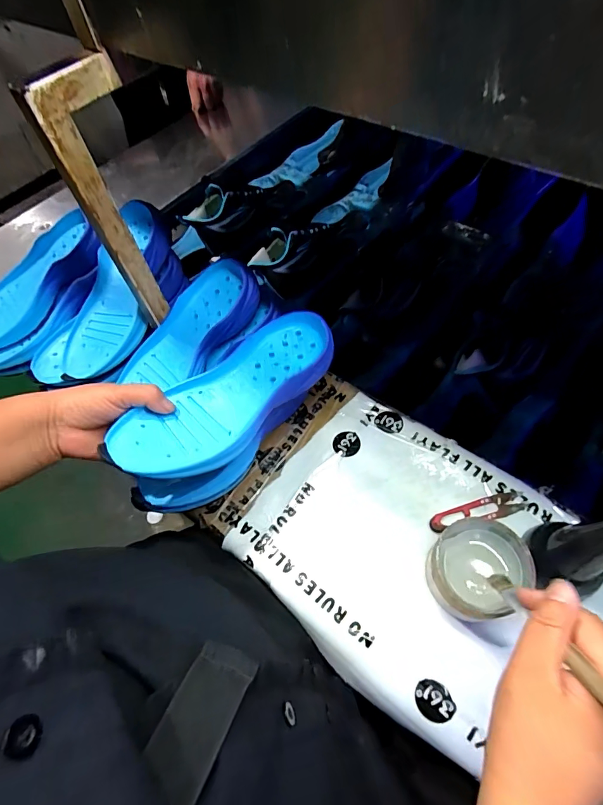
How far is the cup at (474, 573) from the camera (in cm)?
38.1
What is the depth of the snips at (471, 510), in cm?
42.7
